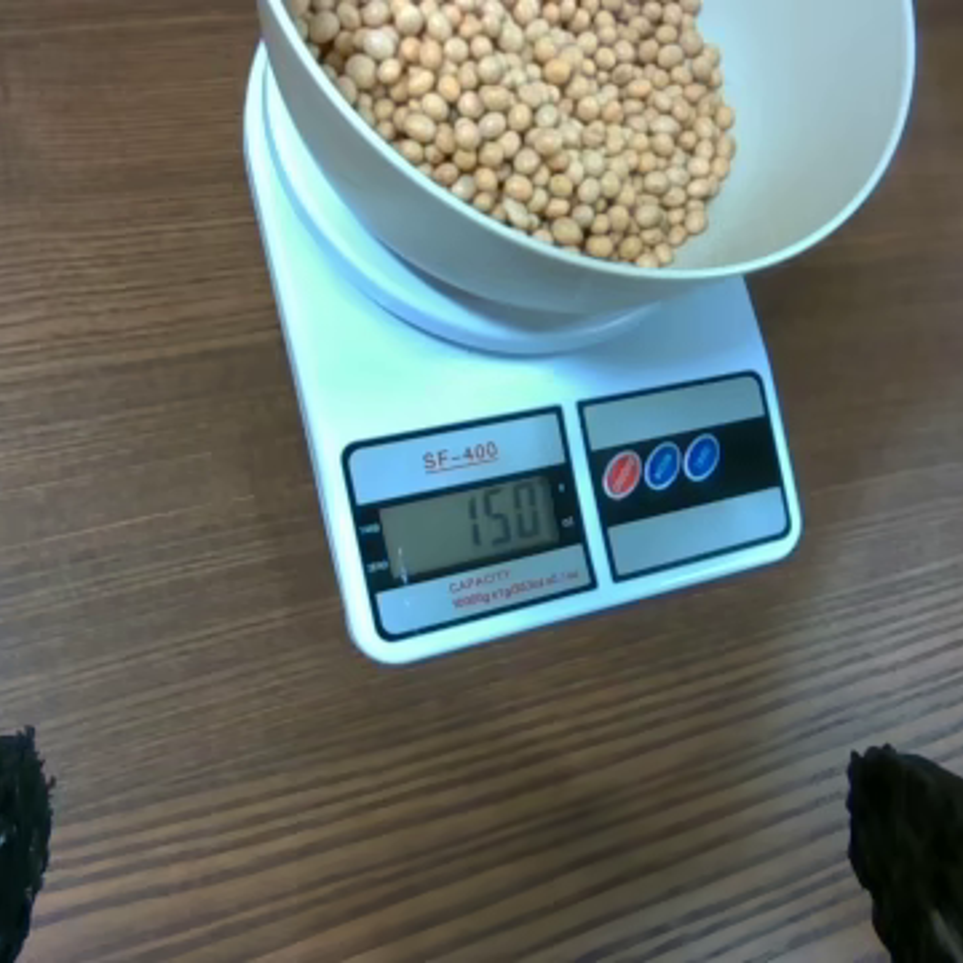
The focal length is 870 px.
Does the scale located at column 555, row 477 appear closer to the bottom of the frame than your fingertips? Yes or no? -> No.
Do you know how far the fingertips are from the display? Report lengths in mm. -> 152 mm.
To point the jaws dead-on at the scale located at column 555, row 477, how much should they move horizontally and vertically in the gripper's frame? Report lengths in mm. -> 25 mm to the right / 40 mm down.
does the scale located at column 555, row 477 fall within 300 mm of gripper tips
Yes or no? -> Yes.
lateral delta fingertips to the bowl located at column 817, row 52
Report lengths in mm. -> 96 mm to the right.
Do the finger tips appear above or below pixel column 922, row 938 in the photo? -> Above.
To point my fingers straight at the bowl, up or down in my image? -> Up.
